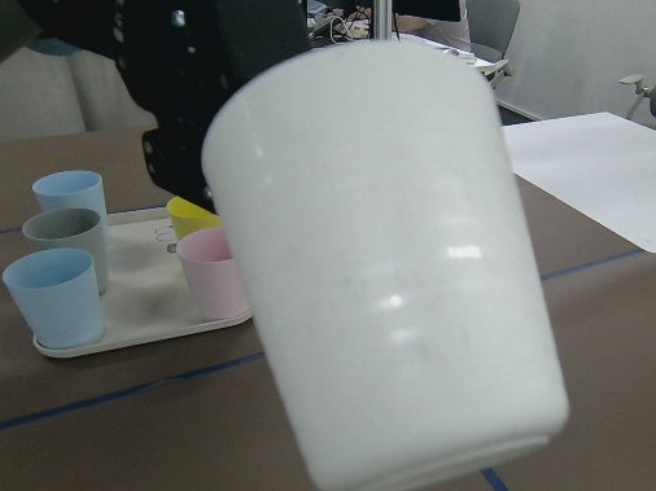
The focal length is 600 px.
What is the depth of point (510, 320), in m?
0.154
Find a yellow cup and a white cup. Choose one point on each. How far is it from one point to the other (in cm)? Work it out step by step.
Yellow cup: at (188, 215), depth ≈ 69.8 cm
White cup: at (366, 198), depth ≈ 15.0 cm
Difference across the image ≈ 25.8 cm
Depth difference = 69.8 − 15.0 = 54.8 cm
Straight-line distance = √(difference across the image² + depth difference²) = √(25.8² + 54.8²) = 60.6 cm
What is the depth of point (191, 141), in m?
0.232
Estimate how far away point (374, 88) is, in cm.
15.5
